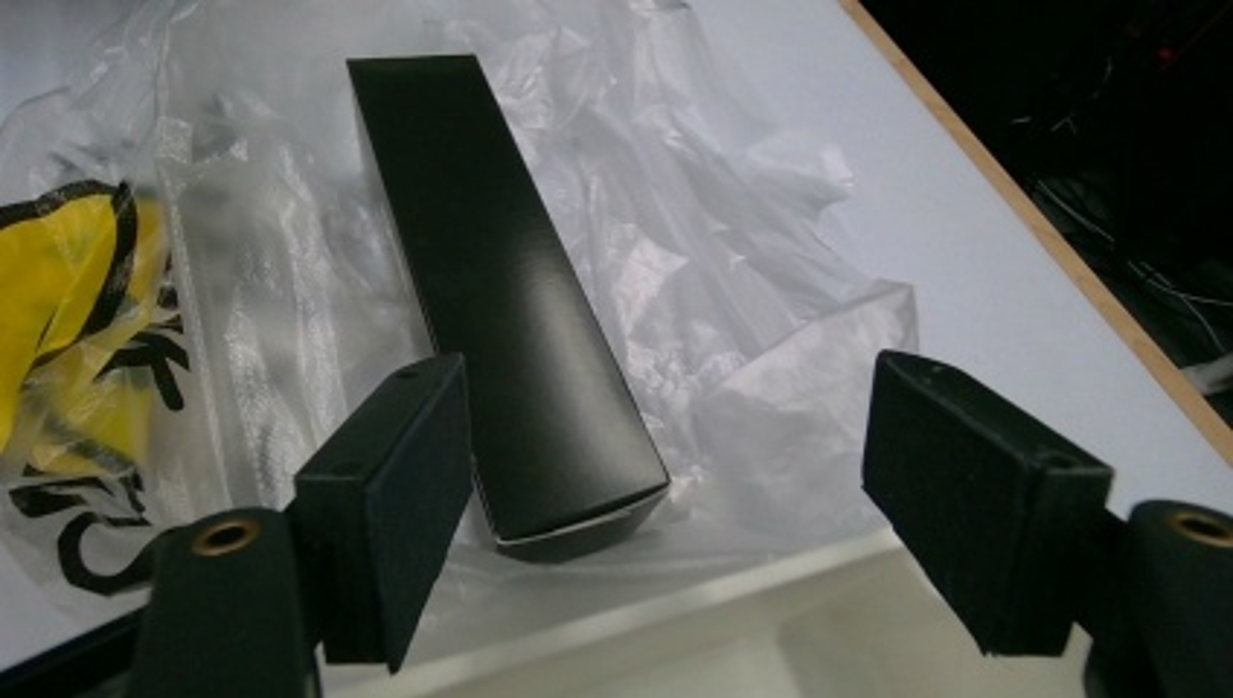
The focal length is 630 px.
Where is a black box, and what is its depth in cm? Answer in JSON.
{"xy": [571, 472], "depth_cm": 16.0}
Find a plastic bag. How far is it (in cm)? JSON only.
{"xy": [687, 193], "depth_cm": 27.2}
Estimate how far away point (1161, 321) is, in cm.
155.4
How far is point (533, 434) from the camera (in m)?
0.164
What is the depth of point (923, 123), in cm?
40.0
